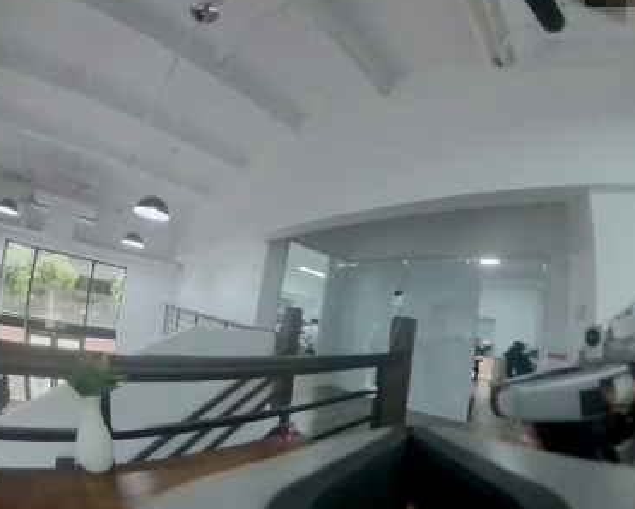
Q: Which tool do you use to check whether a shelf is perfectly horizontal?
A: A spirit level
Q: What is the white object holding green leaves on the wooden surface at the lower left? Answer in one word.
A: Vase
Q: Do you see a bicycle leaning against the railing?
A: No, there is no bicycle leaning against the railing.
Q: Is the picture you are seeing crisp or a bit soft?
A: The picture is a bit soft, with fine details blurred.
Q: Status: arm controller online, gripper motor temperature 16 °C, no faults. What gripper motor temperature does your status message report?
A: The gripper motor temperature is reported as 16 °C.
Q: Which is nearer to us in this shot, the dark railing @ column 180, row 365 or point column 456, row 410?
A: The dark railing @ column 180, row 365 is closer to the camera.
